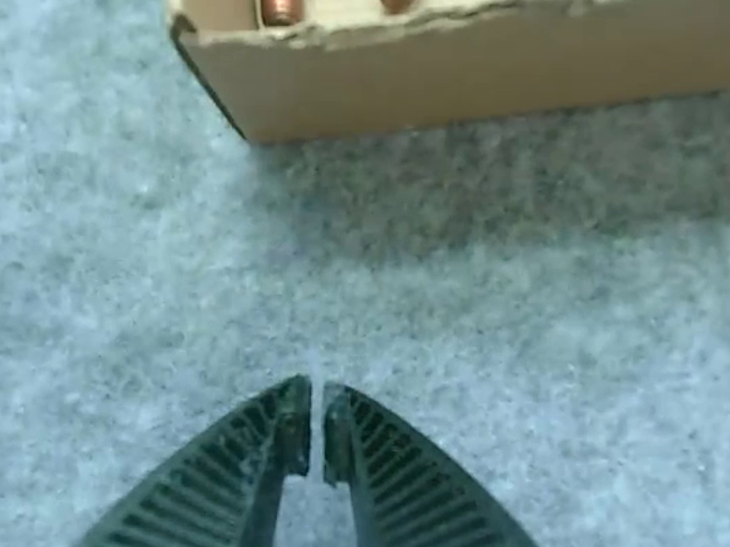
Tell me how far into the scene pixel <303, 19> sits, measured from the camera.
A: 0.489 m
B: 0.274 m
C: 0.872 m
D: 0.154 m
D: 0.154 m
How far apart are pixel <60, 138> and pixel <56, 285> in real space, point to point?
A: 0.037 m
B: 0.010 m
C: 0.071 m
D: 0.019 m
A: 0.037 m
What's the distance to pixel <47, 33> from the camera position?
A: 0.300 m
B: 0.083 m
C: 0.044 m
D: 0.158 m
D: 0.158 m
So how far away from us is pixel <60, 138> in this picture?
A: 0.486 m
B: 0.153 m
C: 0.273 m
B: 0.153 m
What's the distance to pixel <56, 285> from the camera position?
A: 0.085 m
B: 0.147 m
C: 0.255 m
B: 0.147 m
